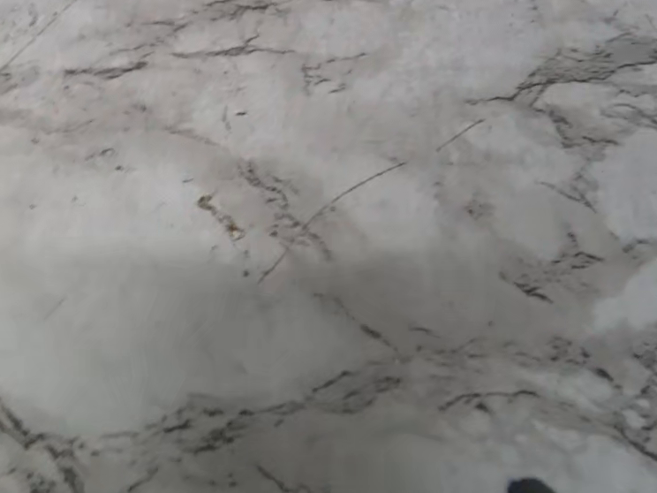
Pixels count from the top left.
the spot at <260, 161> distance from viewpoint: 20.9 cm
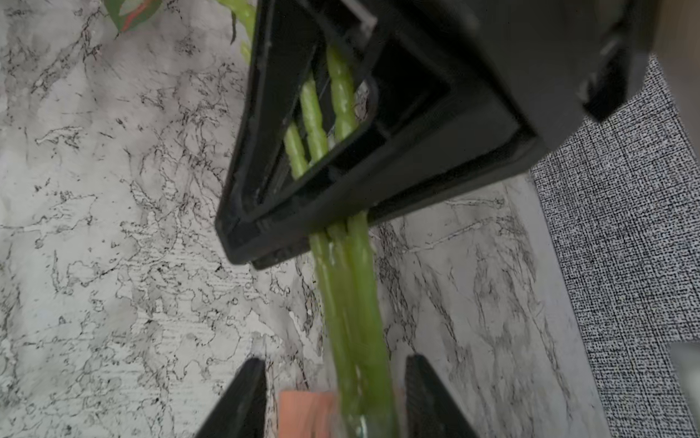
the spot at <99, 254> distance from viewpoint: 27.2 cm
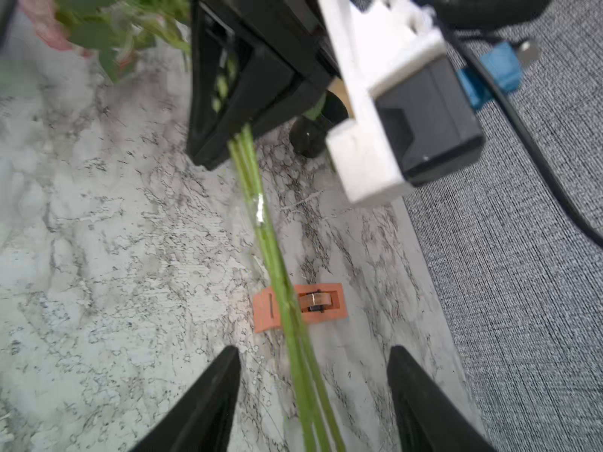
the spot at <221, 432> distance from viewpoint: 6.3 cm
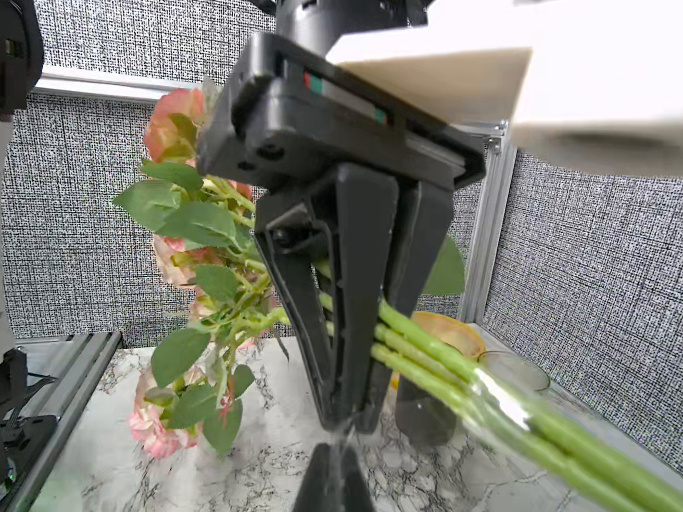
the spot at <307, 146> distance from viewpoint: 9.6 cm
